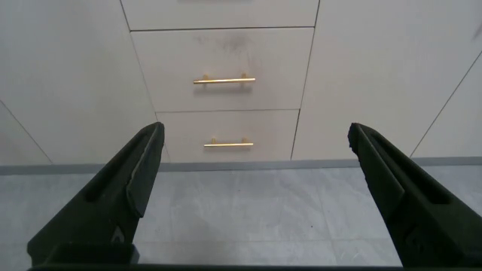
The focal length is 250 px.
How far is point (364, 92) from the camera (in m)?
0.690
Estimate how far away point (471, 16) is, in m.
0.549
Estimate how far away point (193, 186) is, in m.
0.876
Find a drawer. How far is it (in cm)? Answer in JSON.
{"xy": [265, 53], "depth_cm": 59.7}
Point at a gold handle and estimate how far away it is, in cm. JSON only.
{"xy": [245, 144], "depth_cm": 80.9}
